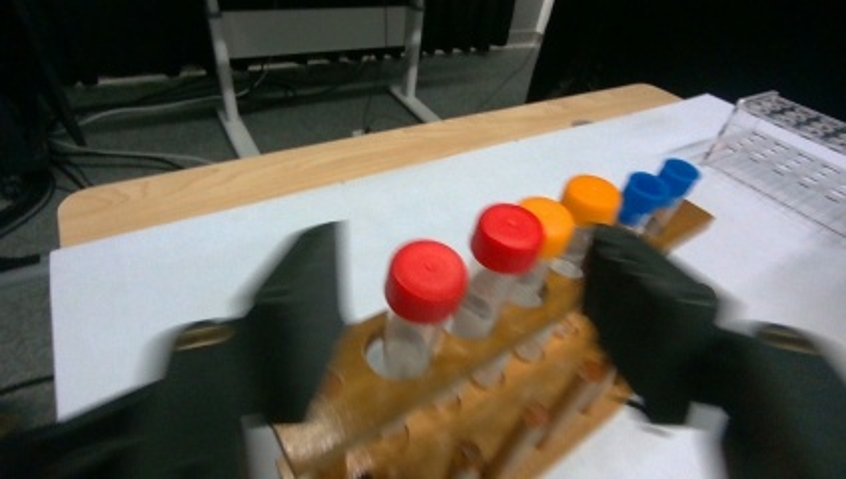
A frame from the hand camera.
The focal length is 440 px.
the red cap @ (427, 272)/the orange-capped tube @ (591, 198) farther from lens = the orange-capped tube
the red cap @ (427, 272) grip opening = 21 millimetres
